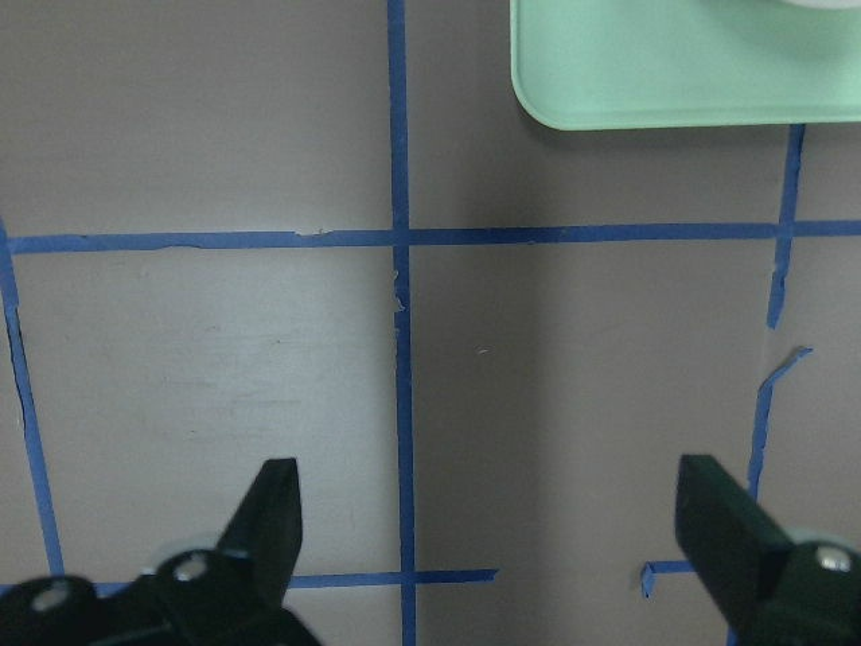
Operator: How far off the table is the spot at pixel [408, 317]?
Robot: The spot at pixel [408, 317] is 0 centimetres above the table.
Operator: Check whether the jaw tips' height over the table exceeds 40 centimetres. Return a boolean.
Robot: False.
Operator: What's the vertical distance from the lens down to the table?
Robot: The lens's height over the table is 39 centimetres.
